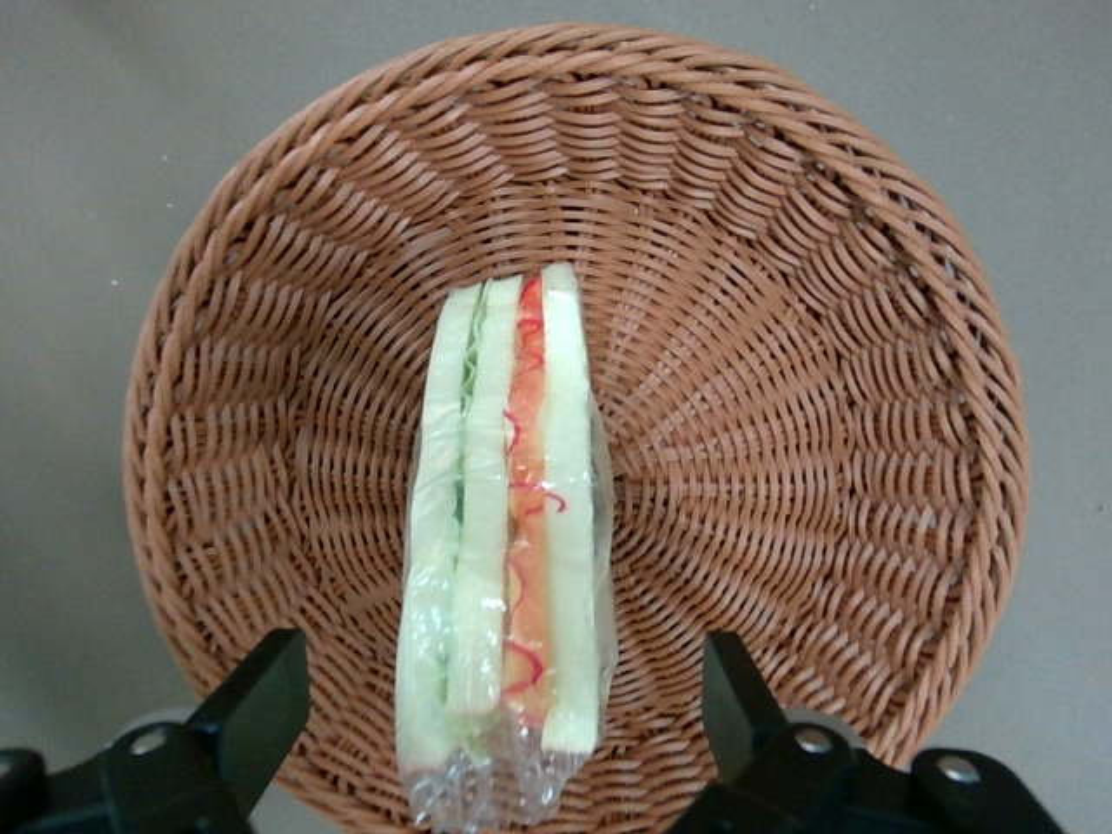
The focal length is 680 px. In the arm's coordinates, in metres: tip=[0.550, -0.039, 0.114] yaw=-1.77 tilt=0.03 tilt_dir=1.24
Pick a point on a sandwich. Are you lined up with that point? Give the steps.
Sandwich: at (508, 541)
Going straight down, the gripper lands at: (510, 641)
Gap right in the picture ~ -0.001 m
Gap up in the picture ~ 0.021 m
Picture right, in the arm's axes = (cos(yaw), sin(yaw)) = (cos(-1.77), sin(-1.77)) = (-0.198, -0.980)
Picture up, in the arm's axes = (-sin(yaw), cos(yaw)) = (0.980, -0.198)
Move = gap right * picture right + gap up * picture up = -0.001 * (-0.198, -0.980) + 0.021 * (0.980, -0.198) = (0.021, -0.003) m
New position = tip + move = (0.550, -0.039) + (0.021, -0.003) = (0.571, -0.042) m
Length of the move = sqrt(0.021**2 + (-0.003)**2) = 0.021 m
Lined up (within 0.02 m)? 0.021 >= 0.02, so no
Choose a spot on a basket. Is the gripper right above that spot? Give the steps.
Basket: at (817, 419)
Going straight down, the gripper lands at: (510, 641)
Gap right in the picture ~ 0.105 m
Gap up in the picture ~ 0.039 m
Picture right, in the arm's axes = (cos(yaw), sin(yaw)) = (cos(-1.77), sin(-1.77)) = (-0.198, -0.980)
Picture up, in the arm's axes = (-sin(yaw), cos(yaw)) = (0.980, -0.198)
Move = gap right * picture right + gap up * picture up = 0.105 * (-0.198, -0.980) + 0.039 * (0.980, -0.198) = (0.017, -0.111) m
New position = tip + move = (0.550, -0.039) + (0.017, -0.111) = (0.567, -0.150) m
Length of the move = sqrt(0.017**2 + (-0.111)**2) = 0.112 m
Lined up (within 0.02 m)? 0.112 >= 0.02, so no
